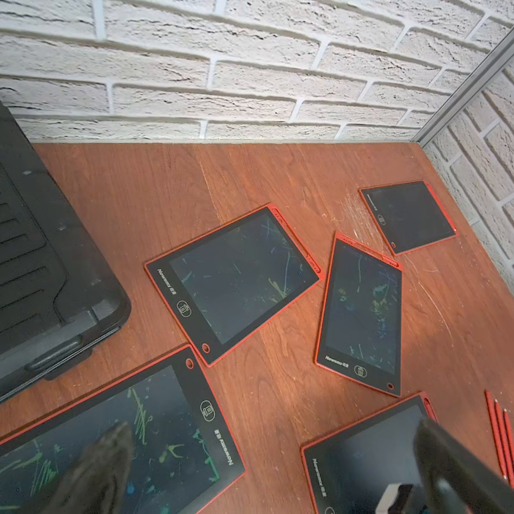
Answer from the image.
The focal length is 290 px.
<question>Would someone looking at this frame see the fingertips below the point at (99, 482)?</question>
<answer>Nope.</answer>
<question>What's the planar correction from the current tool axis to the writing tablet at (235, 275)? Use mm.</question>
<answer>57 millimeters left, 105 millimeters down.</answer>
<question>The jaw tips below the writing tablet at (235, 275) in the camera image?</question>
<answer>Yep.</answer>
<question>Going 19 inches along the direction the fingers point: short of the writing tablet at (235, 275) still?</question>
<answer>Nope.</answer>
